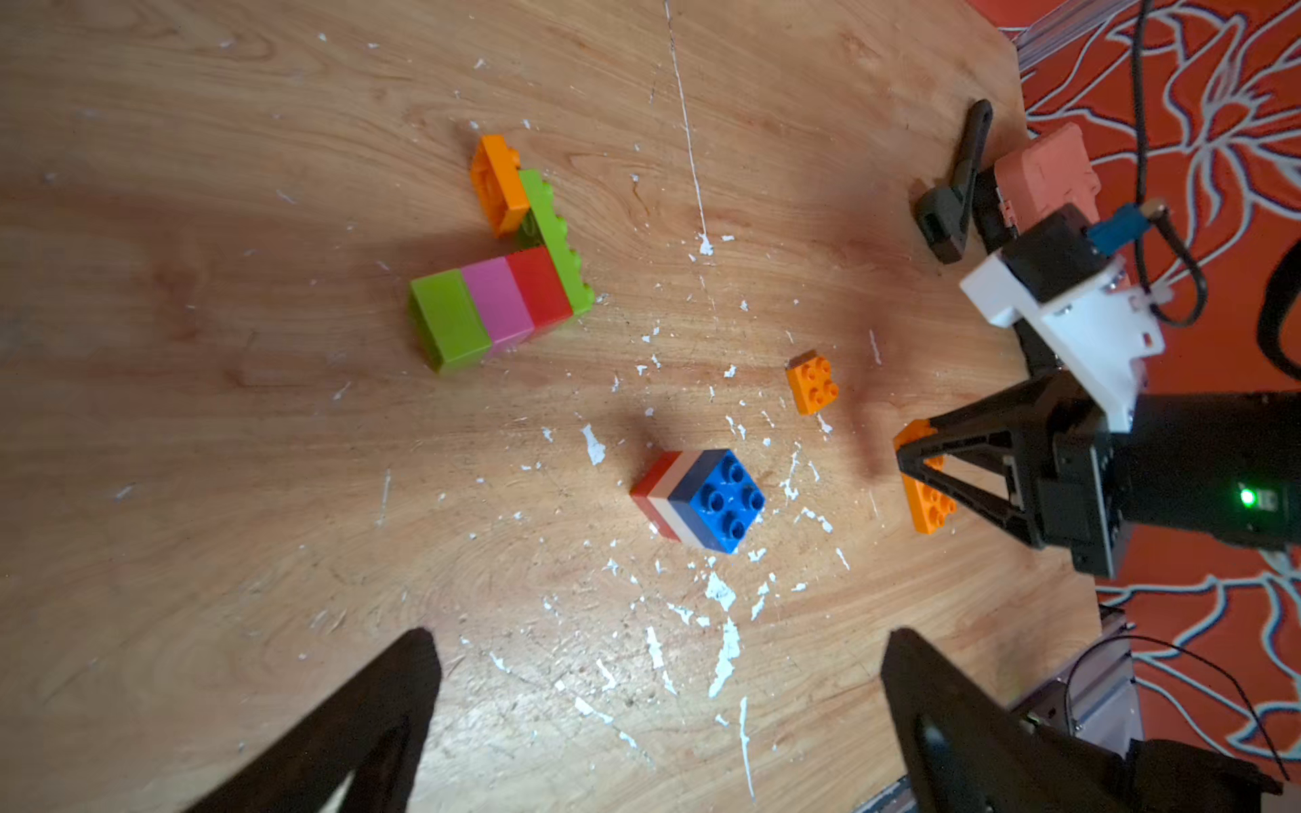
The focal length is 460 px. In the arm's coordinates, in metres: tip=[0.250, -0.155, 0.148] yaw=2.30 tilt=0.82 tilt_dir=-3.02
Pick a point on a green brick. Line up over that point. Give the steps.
Green brick: at (454, 334)
Spot straight below the gripper: (504, 560)
Gap right in the picture ≈ -0.031 m
Gap up in the picture ≈ 0.087 m
Picture right, in the arm's axes = (cos(yaw), sin(yaw)) = (cos(2.30), sin(2.30)) = (-0.666, 0.746)
Picture up, in the arm's axes = (-sin(yaw), cos(yaw)) = (-0.746, -0.666)
Move = gap right × picture right + gap up × picture up = -0.031 × (-0.666, 0.746) + 0.087 × (-0.746, -0.666) = (-0.044, -0.081) m
Target = tip + move = (0.250, -0.155) + (-0.044, -0.081) = (0.206, -0.236) m
Length of the move = √((-0.044)² + (-0.081)²) = 0.092 m
Already lined up (within 0.02 m)? 0.092 ≥ 0.02, so no
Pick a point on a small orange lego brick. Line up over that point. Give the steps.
Small orange lego brick: at (815, 391)
Spot straight below the gripper: (504, 560)
Gap right in the picture ≈ 0.195 m
Gap up in the picture ≈ 0.088 m
Picture right, in the arm's axes = (cos(yaw), sin(yaw)) = (cos(2.30), sin(2.30)) = (-0.666, 0.746)
Picture up, in the arm's axes = (-sin(yaw), cos(yaw)) = (-0.746, -0.666)
Move = gap right × picture right + gap up × picture up = 0.195 × (-0.666, 0.746) + 0.088 × (-0.746, -0.666) = (-0.196, 0.087) m
Target = tip + move = (0.250, -0.155) + (-0.196, 0.087) = (0.054, -0.068) m
Length of the move = √((-0.196)² + 0.087²) = 0.214 m
Already lined up (within 0.02 m)? 0.214 ≥ 0.02, so no
